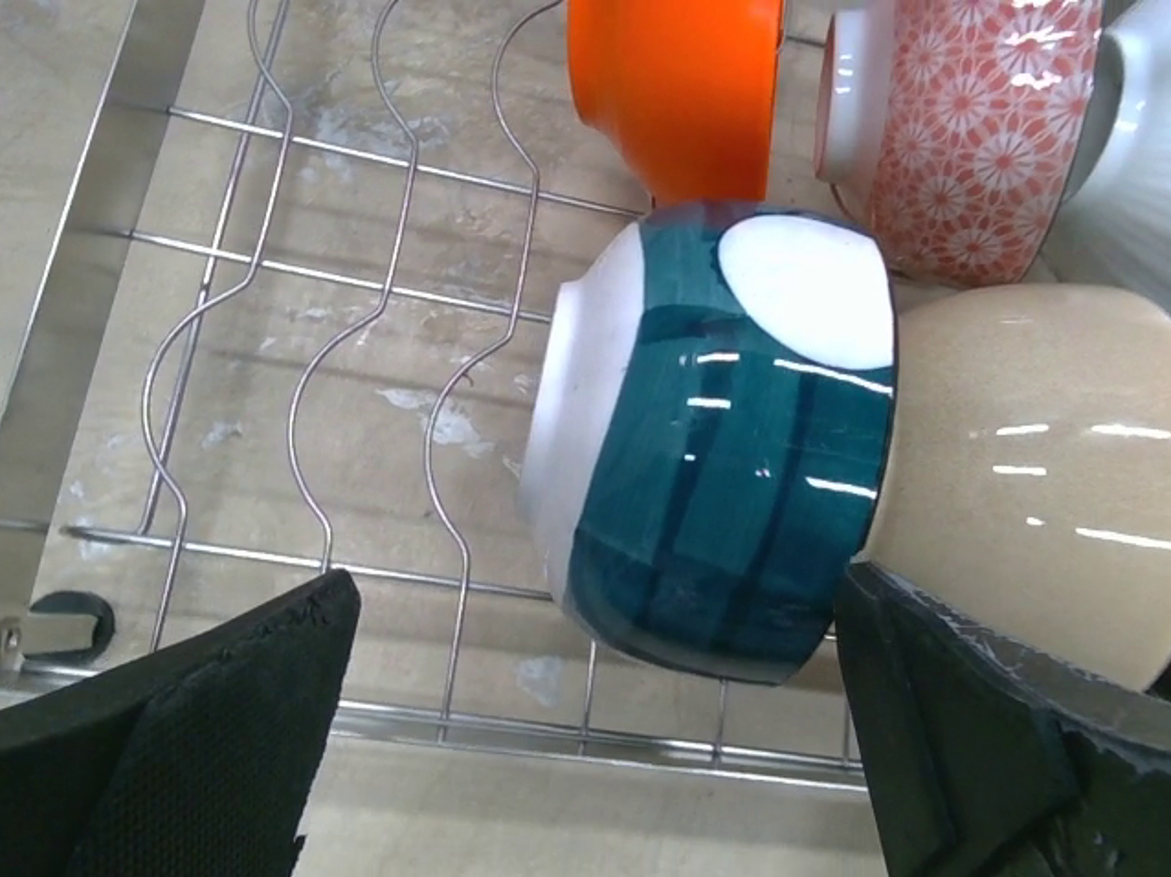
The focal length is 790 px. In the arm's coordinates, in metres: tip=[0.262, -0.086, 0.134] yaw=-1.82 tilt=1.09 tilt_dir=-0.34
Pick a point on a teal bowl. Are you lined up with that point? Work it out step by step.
Teal bowl: at (722, 459)
Where the gripper would land if lowered vertically: (606, 581)
Offset right in the image ≈ 0.018 m
Offset up in the image ≈ 0.020 m
Image right, in the arm's axes = (cos(yaw), sin(yaw)) = (cos(-1.82), sin(-1.82)) = (-0.247, -0.969)
Image up, in the arm's axes = (-sin(yaw), cos(yaw)) = (0.969, -0.247)
Move = offset right · image right + offset up · image up = 0.018 · (-0.247, -0.969) + 0.020 · (0.969, -0.247) = (0.015, -0.022) m
Goal = tip + move = (0.262, -0.086) + (0.015, -0.022) = (0.277, -0.108) m
Distance to move = √(0.015² + (-0.022)²) = 0.027 m
Lined up (within 0.02 m)? 0.027 ≥ 0.02, so no
